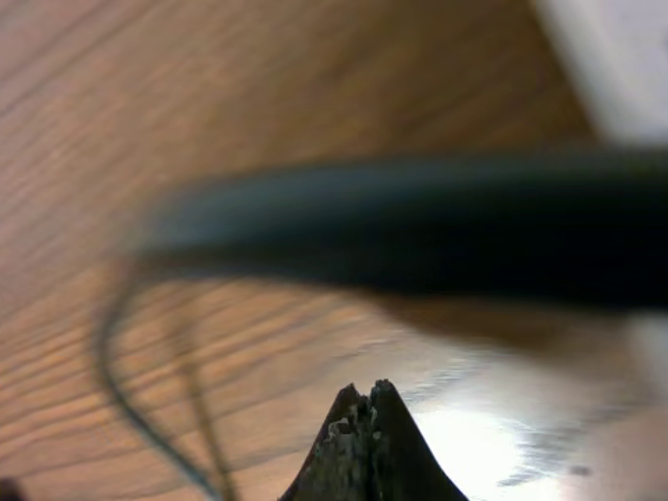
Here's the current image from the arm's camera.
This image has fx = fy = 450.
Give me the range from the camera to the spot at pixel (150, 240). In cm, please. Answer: 14.6 cm.
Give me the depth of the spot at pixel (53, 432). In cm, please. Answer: 17.8 cm.
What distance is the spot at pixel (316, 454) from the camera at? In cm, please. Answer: 6.4 cm.
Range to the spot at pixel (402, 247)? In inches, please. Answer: 4.5 in.
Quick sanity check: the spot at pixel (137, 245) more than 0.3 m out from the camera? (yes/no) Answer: No.
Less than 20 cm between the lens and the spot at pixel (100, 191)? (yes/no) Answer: Yes.
